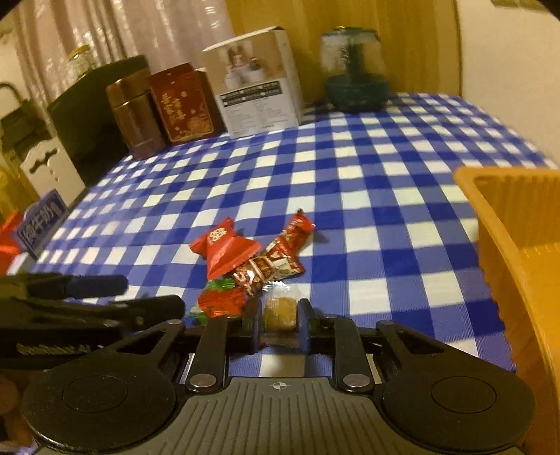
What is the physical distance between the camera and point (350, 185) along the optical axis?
0.271m

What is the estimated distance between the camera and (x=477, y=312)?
135 millimetres

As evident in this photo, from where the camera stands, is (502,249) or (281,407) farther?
(502,249)

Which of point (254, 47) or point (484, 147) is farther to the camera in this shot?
point (254, 47)

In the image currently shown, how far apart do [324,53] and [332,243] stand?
37.9 centimetres

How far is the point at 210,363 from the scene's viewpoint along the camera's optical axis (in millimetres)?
64

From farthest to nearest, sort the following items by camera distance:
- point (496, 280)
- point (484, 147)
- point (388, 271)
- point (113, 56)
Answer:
point (113, 56) > point (484, 147) > point (388, 271) > point (496, 280)

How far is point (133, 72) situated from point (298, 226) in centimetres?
89.7

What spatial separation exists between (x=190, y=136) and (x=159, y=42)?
1.160m

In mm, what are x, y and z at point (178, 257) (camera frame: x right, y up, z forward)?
(-100, -15, 251)

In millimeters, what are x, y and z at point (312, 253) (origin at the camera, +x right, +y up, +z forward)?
(28, -9, 214)

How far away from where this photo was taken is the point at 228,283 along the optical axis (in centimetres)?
18.9

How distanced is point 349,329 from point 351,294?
0.321 ft

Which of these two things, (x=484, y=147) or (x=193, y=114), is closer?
(x=484, y=147)

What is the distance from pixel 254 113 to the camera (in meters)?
0.425

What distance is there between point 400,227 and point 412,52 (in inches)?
19.32

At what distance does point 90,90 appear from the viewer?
1.829ft

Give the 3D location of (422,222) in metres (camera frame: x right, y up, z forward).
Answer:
(0.129, 0.018, 0.209)

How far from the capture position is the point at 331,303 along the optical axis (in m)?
0.176

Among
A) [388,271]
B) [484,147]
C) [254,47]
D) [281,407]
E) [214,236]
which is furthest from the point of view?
[254,47]

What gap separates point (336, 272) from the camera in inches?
7.63

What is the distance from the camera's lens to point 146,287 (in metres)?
0.229

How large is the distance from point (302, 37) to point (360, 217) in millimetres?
446
